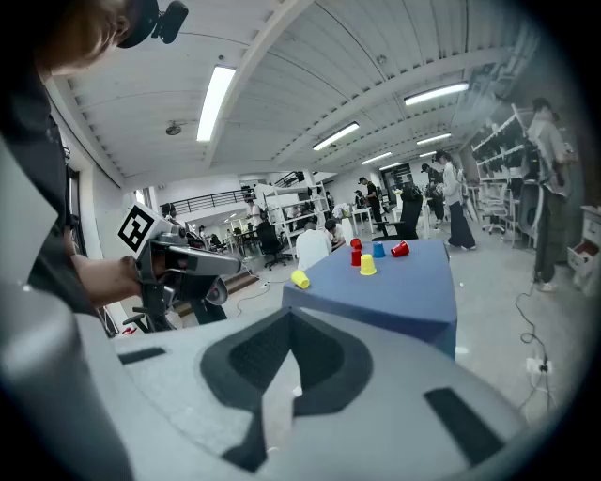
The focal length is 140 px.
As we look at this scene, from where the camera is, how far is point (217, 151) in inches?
100.87

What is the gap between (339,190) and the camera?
596.7 cm

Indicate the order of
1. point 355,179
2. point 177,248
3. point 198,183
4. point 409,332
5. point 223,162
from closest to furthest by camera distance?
1. point 177,248
2. point 409,332
3. point 223,162
4. point 355,179
5. point 198,183

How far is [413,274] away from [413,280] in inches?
1.67

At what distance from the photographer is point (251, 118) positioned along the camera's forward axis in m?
1.951

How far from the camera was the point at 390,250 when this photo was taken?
2.414ft

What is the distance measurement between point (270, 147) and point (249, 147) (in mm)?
573

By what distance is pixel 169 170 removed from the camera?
7.587 feet

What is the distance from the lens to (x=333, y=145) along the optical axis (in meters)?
3.085

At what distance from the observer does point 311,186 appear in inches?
159.54

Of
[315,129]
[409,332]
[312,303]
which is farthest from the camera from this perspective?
[315,129]

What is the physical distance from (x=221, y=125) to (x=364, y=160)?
5.677 meters

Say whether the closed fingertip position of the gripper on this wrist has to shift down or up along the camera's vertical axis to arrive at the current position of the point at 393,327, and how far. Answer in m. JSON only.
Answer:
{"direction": "down", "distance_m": 0.194}

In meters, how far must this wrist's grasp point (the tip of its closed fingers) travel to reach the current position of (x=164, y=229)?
0.218

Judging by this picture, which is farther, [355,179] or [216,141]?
[355,179]

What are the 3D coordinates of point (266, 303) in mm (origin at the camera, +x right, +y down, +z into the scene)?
(-382, 933, 1947)

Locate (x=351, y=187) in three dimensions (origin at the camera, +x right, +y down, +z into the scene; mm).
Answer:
(2551, -2268, 5638)

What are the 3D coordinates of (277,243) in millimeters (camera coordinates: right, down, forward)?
(-391, 99, 3664)

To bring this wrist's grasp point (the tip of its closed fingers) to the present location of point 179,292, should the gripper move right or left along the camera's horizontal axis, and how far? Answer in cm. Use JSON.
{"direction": "left", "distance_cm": 17.4}

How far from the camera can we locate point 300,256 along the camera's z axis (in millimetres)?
1969

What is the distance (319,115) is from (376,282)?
3159 millimetres

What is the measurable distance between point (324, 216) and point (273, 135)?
122.28 inches

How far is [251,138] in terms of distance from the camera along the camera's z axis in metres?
2.542

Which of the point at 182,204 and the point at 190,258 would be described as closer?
the point at 190,258

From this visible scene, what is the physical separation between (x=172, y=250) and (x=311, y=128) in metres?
3.534

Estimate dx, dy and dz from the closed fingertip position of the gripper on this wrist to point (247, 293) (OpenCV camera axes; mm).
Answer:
(-803, 914, 2297)

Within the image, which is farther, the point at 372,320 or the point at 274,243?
the point at 274,243
